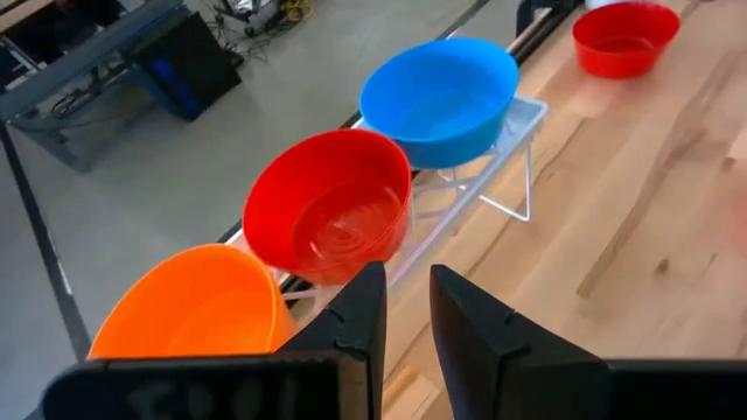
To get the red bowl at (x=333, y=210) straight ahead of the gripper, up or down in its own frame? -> Down.
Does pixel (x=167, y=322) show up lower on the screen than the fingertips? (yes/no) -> Yes.
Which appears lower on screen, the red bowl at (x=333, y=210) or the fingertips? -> The fingertips.
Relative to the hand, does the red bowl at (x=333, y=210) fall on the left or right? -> Left.
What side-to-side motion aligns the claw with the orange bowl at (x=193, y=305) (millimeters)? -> 134 mm to the left.
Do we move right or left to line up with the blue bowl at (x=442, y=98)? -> Right.
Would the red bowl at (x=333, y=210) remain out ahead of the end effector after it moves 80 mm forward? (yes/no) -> Yes.
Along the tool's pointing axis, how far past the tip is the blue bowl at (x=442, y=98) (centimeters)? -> 25.6 cm.
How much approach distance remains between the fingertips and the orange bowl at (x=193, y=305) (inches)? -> 4.7 in.
